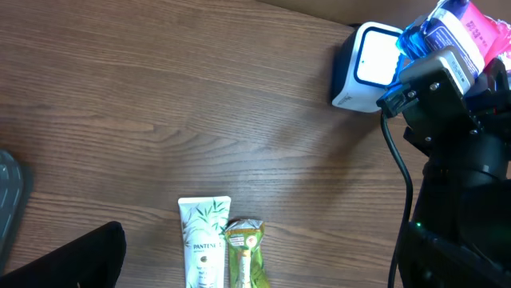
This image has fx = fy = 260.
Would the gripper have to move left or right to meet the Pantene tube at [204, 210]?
left

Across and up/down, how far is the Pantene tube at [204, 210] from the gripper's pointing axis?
left 3.0 inches, then down 7.1 inches

